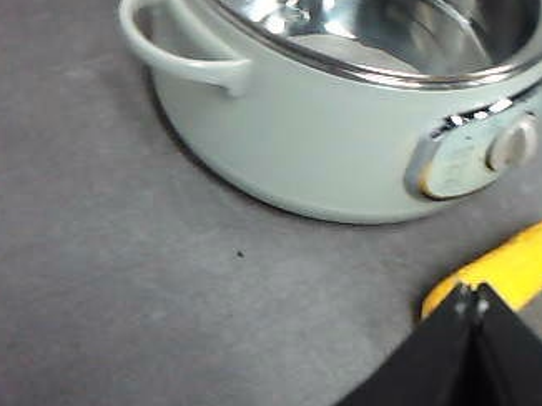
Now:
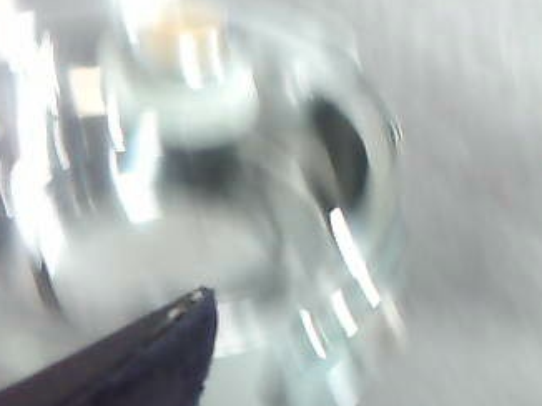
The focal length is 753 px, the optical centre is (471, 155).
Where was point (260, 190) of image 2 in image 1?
[437, 35]
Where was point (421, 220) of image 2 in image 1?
out of view
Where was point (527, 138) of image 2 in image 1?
out of view
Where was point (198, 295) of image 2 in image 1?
on the gripper
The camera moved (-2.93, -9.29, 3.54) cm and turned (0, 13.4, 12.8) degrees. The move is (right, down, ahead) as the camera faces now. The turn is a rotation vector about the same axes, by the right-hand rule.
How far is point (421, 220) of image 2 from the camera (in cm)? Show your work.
In image 1: out of view, so can't triangulate
Depth by eye ~ 58.3 cm
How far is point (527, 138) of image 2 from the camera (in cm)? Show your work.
In image 1: out of view, so can't triangulate
Depth by eye ~ 69.6 cm
